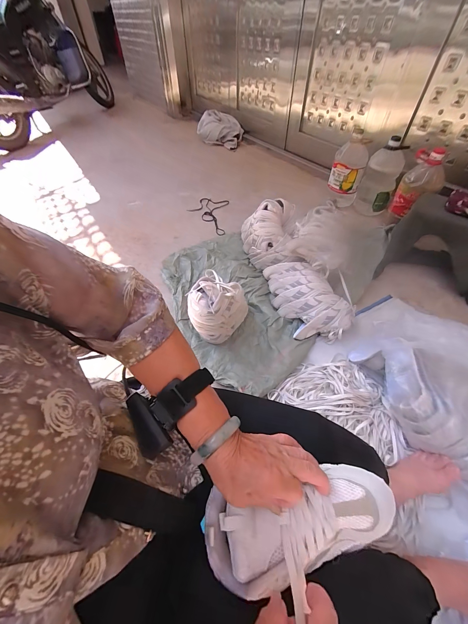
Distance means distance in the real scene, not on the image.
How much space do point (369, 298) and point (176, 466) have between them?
98.8 cm

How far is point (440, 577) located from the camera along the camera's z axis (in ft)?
1.518

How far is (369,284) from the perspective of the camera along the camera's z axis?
1076 mm

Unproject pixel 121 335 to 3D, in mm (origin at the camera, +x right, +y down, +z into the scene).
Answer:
(-114, 24, 257)

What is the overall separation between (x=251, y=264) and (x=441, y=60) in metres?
1.250

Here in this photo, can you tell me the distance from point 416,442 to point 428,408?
0.123 m

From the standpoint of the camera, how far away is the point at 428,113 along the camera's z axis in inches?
45.46

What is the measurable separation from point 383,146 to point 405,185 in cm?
22.6

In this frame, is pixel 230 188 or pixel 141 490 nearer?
pixel 141 490

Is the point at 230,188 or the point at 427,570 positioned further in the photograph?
the point at 230,188

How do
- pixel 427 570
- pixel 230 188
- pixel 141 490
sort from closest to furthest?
pixel 141 490
pixel 427 570
pixel 230 188

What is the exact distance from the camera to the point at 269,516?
277 millimetres

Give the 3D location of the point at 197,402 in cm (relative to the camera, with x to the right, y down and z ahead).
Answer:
(-3.8, 9.7, 26.9)

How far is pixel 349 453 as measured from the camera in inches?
14.84

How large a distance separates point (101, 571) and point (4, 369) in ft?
0.565

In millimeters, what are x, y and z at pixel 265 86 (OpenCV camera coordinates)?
(216, -1535, 1723)

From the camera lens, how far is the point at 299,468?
269mm

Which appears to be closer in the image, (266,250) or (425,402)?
(425,402)

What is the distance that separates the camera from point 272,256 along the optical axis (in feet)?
3.341

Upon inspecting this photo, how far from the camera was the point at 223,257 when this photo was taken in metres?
1.101

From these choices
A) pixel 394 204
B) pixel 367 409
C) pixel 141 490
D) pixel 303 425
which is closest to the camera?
pixel 141 490

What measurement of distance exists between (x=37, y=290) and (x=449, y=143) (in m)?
1.633

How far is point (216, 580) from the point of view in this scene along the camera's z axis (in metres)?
0.274
